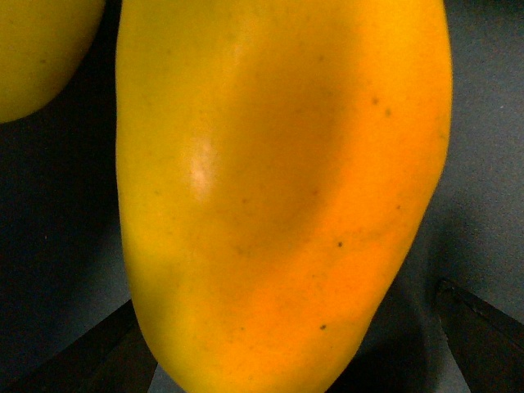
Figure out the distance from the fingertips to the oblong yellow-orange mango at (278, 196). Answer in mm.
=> 55 mm
